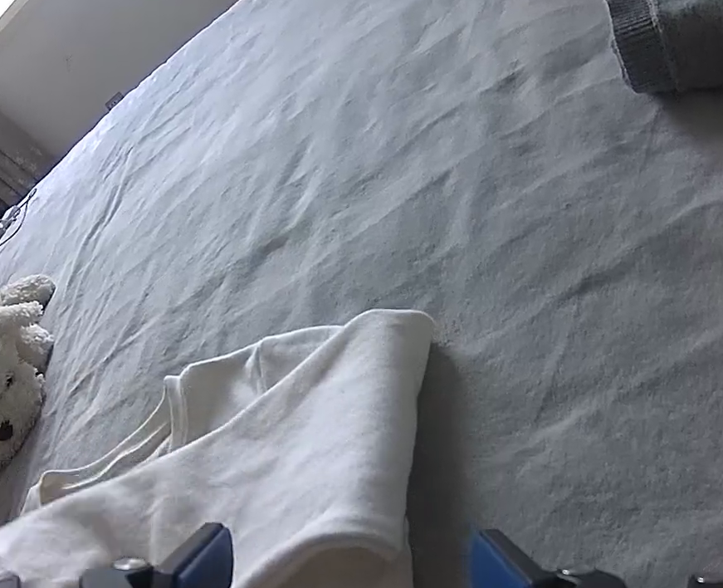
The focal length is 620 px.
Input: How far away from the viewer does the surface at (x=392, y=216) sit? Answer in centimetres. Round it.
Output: The camera is 35 centimetres from the surface at (x=392, y=216).
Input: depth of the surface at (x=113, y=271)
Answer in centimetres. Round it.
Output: The camera is 60 centimetres from the surface at (x=113, y=271).
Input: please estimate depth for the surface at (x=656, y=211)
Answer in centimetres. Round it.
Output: Approximately 24 centimetres.
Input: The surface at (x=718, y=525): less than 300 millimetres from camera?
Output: yes
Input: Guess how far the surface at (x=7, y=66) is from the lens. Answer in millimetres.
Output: It's roughly 2141 millimetres from the lens.
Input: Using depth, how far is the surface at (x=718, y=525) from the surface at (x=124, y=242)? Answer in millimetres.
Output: That's roughly 613 millimetres.
